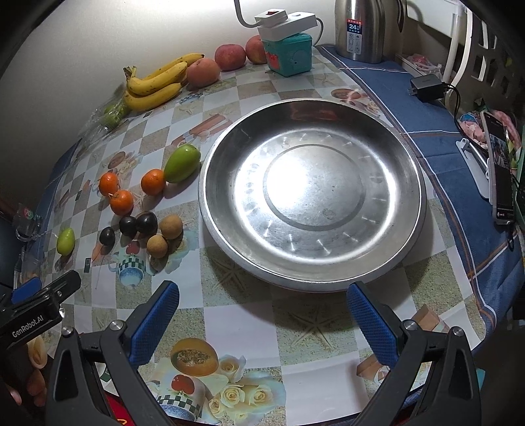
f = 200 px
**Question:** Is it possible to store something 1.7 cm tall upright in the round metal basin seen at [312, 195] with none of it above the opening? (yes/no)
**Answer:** yes

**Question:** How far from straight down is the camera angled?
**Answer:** approximately 28 degrees

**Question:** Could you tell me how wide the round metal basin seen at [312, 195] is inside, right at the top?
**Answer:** approximately 22.3 cm

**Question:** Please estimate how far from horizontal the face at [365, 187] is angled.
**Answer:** approximately 2 degrees

